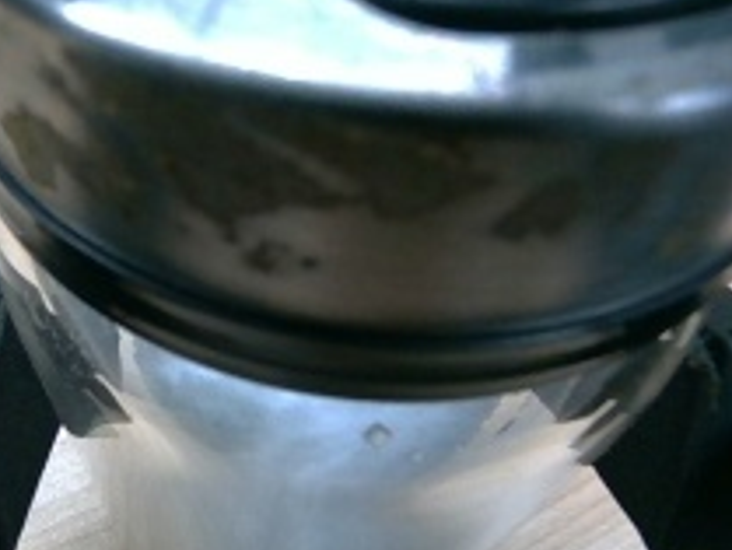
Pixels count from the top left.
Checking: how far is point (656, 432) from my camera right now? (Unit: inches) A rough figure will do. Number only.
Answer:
4
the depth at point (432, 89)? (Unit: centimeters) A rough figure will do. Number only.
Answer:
4
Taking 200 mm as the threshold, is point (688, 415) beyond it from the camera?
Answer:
no
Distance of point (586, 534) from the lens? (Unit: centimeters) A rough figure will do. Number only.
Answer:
15
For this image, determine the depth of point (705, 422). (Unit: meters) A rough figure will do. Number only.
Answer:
0.08
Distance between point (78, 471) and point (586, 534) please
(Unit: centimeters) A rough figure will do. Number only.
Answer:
10
